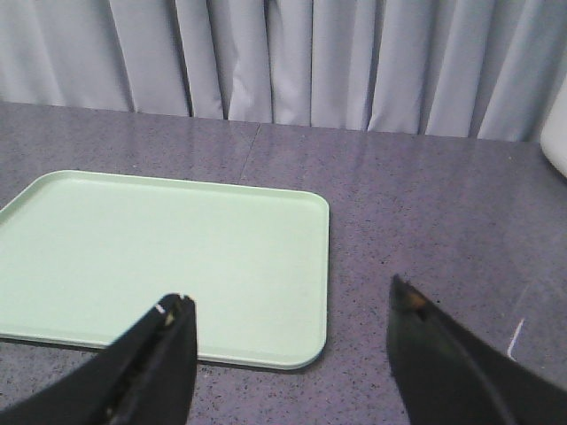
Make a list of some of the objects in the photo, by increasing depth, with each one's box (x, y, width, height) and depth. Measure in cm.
- light green tray: [0, 171, 329, 198], 45.4 cm
- gray curtain: [0, 0, 567, 141], 70.0 cm

